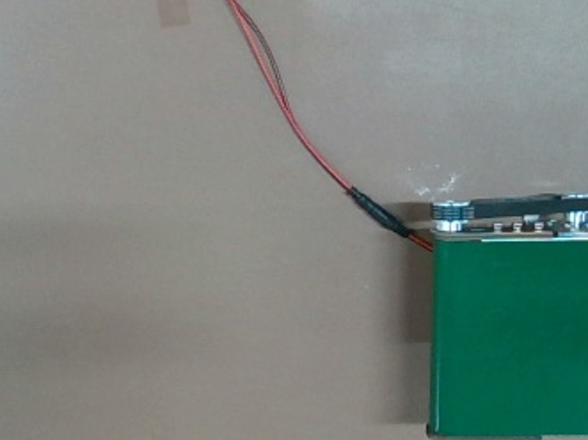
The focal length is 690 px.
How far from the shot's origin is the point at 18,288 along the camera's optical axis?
563 millimetres

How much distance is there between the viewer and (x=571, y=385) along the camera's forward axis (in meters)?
0.526

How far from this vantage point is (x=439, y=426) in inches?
20.82

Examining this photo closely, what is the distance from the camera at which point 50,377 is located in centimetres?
57.7

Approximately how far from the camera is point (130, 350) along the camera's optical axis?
1.893 feet

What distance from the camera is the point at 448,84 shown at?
557mm

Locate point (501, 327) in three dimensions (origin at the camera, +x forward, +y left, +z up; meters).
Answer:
(0.519, -0.148, -0.078)

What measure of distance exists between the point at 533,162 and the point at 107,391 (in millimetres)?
400

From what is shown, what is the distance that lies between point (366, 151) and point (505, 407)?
8.60 inches

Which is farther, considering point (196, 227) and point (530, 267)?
point (196, 227)

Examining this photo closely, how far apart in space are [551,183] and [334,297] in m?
0.193

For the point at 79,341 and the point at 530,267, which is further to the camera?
the point at 79,341

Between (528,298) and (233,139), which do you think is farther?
(233,139)

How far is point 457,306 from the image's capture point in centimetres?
51.7

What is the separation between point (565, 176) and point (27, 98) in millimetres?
435

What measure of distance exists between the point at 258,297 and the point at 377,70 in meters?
0.206

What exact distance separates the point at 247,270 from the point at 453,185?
0.179m

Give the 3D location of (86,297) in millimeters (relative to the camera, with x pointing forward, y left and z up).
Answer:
(567, 176, -66)

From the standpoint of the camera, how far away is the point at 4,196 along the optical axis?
0.550m

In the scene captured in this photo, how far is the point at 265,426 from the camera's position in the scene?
595 millimetres

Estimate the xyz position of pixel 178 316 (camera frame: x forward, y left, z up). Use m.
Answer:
(0.575, 0.098, -0.082)
